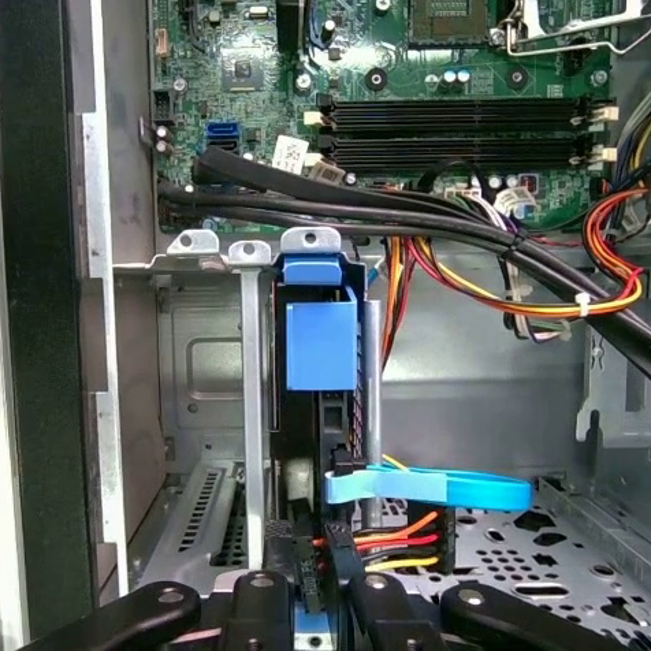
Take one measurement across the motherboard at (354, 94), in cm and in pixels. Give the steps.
Real size ≈ 23.4 cm
Edges: (154, 75), (600, 119)
Apparent size = √((600 − 154)² + (119 − 75)²) = 448 px
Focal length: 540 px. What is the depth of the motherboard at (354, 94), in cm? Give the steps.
Depth = focal length × real size / apparent size = 540 × 23.4 / 448 = 28.2 cm
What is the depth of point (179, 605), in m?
0.10
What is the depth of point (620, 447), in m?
0.26
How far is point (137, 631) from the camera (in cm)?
9.4
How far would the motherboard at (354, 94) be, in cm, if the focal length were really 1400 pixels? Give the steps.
Depth = focal length × real size / apparent size = 1400 × 23.4 / 448 = 73.1 cm
